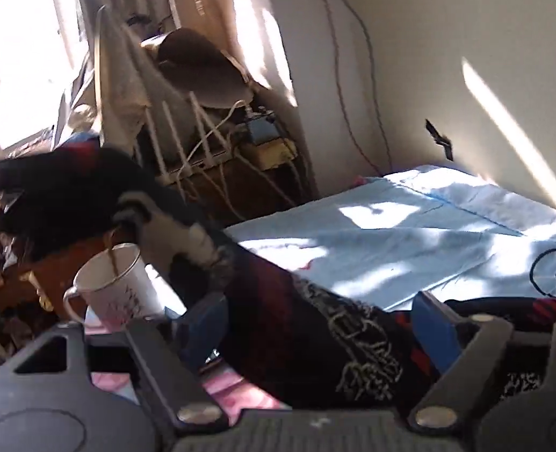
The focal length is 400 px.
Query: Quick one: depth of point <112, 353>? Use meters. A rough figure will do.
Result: 0.08 m
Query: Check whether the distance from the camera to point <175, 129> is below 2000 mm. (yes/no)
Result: yes
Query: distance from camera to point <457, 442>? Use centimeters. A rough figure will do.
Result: 5 cm
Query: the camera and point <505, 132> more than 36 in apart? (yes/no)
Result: no
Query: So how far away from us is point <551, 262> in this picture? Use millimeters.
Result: 356 mm
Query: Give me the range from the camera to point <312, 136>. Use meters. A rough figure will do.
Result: 0.77 m
